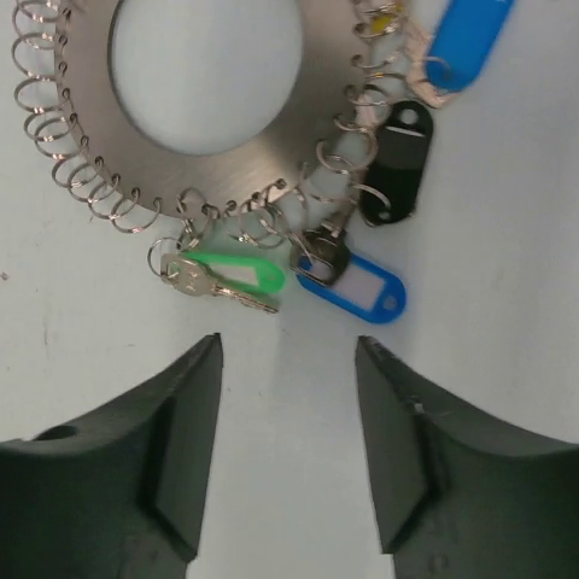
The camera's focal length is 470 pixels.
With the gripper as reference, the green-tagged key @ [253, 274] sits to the left.
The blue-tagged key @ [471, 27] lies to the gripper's right.
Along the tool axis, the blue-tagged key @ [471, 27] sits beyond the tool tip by 11 centimetres.
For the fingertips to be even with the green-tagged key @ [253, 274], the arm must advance 5 centimetres.
